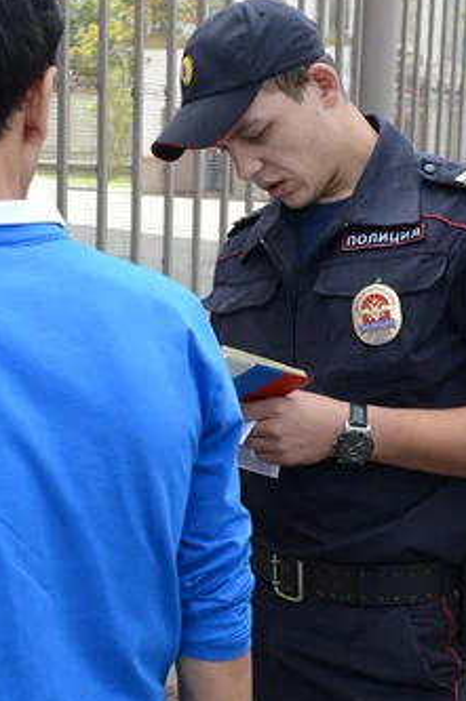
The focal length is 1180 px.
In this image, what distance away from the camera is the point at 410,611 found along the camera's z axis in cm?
203

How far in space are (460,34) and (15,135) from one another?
439cm

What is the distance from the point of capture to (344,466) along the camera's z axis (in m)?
2.05

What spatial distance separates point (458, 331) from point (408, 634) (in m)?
0.52

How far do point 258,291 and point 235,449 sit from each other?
2.86 ft

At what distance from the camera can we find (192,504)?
132cm

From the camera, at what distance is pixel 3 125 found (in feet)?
3.75

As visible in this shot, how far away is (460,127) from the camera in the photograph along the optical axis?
5.37 meters

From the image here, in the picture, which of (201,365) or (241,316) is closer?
(201,365)

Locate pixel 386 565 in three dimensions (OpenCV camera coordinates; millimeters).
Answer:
(262, 367, 2029)

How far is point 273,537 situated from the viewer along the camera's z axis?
2.12 meters

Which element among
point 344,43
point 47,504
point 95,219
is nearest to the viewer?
point 47,504

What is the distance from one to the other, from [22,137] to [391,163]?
1.06 m

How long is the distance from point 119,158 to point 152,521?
194 centimetres

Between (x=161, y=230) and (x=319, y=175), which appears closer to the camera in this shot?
(x=319, y=175)

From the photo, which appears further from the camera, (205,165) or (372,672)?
(205,165)

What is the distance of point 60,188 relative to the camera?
281 centimetres

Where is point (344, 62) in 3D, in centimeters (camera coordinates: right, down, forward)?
(39, -100, 411)

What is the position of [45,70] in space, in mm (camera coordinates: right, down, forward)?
(-187, -279, 1163)

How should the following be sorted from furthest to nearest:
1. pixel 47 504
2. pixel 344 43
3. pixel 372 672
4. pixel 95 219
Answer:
pixel 344 43 > pixel 95 219 > pixel 372 672 > pixel 47 504

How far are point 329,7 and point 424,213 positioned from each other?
7.23 ft

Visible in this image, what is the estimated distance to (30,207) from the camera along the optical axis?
115 cm

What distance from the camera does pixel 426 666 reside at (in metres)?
2.00
